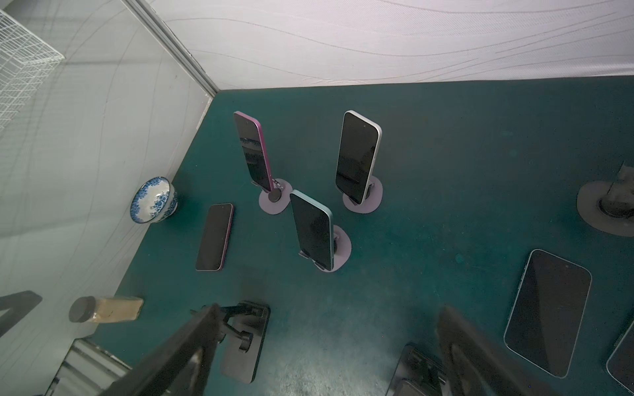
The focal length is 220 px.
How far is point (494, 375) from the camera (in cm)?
6.3
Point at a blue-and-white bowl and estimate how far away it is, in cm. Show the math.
Position in the image: (155, 201)
Edges: (130, 214), (174, 189)
Apparent size = sqrt((174 - 130)**2 + (214 - 189)**2) = 51 px
Real size ~ 13.1 cm
Depth = focal length * real size / apparent size = 220 * 13.1 / 51 = 56.5 cm
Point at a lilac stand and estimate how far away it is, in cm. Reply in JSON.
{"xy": [274, 208], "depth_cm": 52.3}
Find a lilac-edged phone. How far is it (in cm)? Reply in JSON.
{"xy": [249, 128], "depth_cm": 38.4}
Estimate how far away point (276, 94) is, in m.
0.690
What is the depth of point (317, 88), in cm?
65.1
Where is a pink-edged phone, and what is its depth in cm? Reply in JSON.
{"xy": [212, 250], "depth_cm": 51.9}
